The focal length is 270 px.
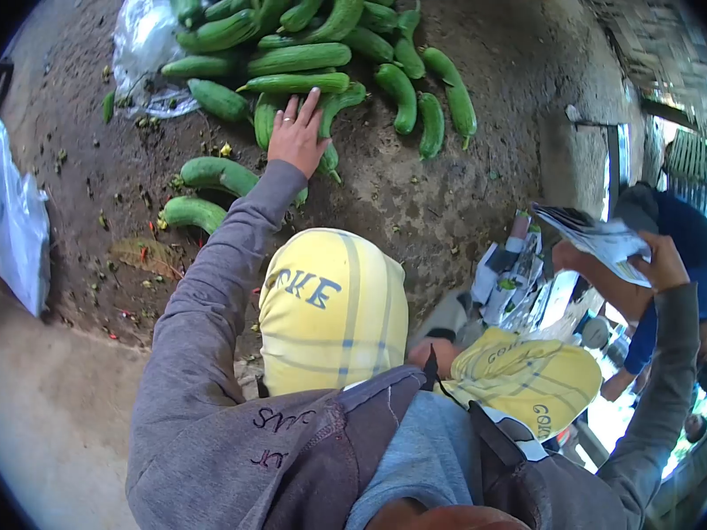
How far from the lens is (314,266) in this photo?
0.209m

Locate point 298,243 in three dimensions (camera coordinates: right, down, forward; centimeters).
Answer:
(-4.7, -1.8, 22.8)

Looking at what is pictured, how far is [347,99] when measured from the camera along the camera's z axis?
0.421 m

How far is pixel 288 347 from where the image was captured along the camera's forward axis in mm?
229

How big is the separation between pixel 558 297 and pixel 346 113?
1113mm

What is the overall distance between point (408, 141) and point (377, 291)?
0.427m

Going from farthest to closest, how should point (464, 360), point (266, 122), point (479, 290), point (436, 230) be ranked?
point (479, 290)
point (436, 230)
point (464, 360)
point (266, 122)

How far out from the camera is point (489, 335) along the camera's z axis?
1.779 feet

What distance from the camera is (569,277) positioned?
90.6 cm

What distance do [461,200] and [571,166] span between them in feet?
1.795

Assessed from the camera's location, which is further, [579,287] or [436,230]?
[579,287]

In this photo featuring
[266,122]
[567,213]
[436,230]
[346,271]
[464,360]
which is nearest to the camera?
[346,271]

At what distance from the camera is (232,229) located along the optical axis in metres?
0.326

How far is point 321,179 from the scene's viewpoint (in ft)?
1.676

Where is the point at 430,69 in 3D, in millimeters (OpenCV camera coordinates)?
(161, -424, 459)

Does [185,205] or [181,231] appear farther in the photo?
[181,231]

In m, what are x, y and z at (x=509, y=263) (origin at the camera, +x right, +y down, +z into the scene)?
(0.461, -0.005, 0.709)

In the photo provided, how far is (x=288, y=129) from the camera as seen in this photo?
36.4cm

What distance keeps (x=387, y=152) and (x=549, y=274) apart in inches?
27.49

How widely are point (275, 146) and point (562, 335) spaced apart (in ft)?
5.306

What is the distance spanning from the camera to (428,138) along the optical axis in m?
0.498

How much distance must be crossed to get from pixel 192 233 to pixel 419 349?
23.42 inches

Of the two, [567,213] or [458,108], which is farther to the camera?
[458,108]
